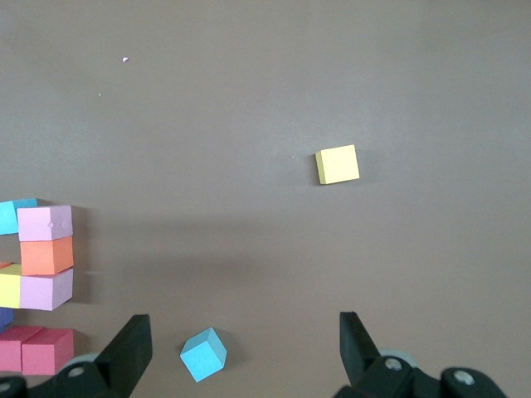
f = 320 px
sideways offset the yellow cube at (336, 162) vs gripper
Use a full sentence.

The left/right gap between the gripper fingers and the yellow cube at (336, 162) measures 13.2 cm to the right.

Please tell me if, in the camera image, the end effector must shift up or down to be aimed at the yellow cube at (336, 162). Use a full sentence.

In the gripper's camera frame, the direction toward the yellow cube at (336, 162) is up.

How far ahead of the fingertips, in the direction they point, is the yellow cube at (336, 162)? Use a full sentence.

The fingertips would draw level with the yellow cube at (336, 162) after a forward move of 39.3 cm.

